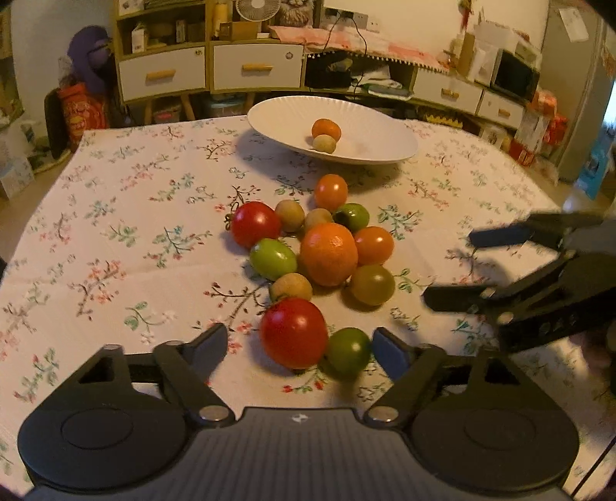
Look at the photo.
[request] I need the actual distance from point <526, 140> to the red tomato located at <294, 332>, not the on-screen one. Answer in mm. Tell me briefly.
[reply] About 2039 millimetres.
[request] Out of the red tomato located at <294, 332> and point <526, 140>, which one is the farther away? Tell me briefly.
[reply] That would be point <526, 140>.
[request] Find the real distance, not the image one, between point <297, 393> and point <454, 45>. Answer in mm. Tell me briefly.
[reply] roughly 1853 millimetres
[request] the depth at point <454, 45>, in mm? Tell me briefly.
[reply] 1100 millimetres or so.
